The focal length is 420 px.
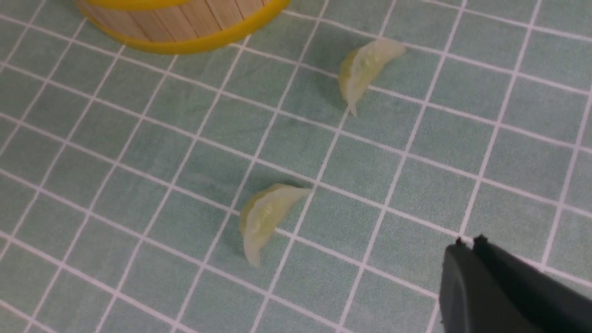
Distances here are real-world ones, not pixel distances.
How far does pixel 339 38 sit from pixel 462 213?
15.7 cm

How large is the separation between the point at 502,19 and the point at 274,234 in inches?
8.82

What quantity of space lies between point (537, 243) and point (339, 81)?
0.535 feet

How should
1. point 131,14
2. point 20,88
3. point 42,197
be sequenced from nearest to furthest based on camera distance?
1. point 131,14
2. point 42,197
3. point 20,88

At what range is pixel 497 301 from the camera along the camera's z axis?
3.37 inches

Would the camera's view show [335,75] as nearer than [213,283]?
No

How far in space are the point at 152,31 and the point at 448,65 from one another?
215 millimetres

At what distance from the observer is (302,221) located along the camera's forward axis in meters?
0.281

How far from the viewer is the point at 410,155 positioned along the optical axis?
0.284 meters

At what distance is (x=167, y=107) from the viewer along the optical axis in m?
0.323

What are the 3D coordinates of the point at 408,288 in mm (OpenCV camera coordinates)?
(64, 70, 258)

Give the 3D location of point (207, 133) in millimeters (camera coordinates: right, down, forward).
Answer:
(-72, -30, 311)

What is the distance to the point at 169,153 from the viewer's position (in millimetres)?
311

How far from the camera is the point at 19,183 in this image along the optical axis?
12.72 inches

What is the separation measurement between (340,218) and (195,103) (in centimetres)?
14.2

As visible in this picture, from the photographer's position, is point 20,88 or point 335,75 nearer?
point 335,75

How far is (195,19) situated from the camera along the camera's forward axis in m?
0.299

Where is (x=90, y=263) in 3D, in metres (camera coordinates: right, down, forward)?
(-0.150, 0.062, 0.295)

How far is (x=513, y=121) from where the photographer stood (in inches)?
11.04

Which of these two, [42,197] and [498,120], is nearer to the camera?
[498,120]

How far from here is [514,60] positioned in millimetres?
294

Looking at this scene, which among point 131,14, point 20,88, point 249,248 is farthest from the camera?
point 20,88

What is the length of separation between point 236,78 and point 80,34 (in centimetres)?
14.6
